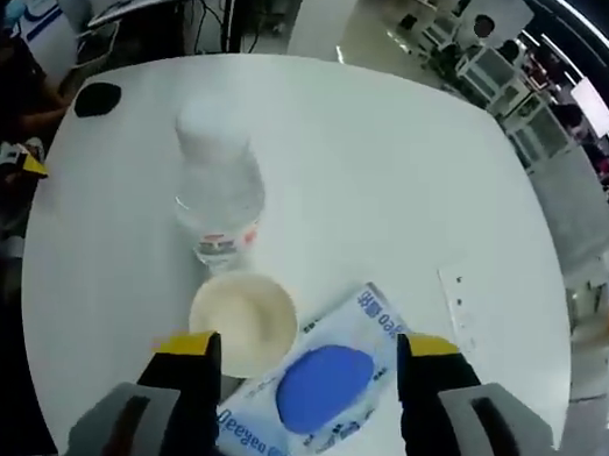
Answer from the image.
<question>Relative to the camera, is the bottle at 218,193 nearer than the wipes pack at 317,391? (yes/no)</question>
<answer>yes</answer>
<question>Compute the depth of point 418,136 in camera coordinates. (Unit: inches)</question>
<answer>about 16.0in</answer>
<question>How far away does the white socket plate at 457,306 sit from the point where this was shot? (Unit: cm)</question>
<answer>about 29.0cm</answer>
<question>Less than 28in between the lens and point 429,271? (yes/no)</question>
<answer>yes</answer>
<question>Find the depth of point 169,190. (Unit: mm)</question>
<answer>about 249mm</answer>
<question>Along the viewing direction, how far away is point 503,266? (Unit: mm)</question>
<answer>about 351mm</answer>
